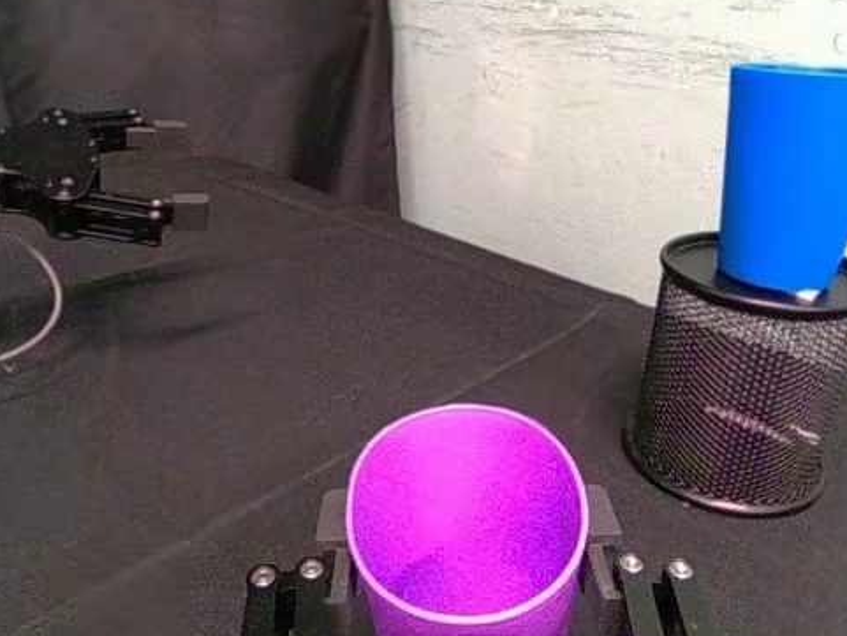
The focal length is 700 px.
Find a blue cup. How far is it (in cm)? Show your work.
Position in the image: (812, 129)
Endpoints: (806, 293), (824, 68)
Apparent size = √((824 − 806)² + (293 − 68)²) = 226 px
Physical size ≈ 8.5 cm
Depth = focal length × physical size ÷ apparent size = 700 × 8.5 ÷ 226 = 26.3 cm
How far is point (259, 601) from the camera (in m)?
0.13
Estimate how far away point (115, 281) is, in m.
0.50
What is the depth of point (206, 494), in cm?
29.3
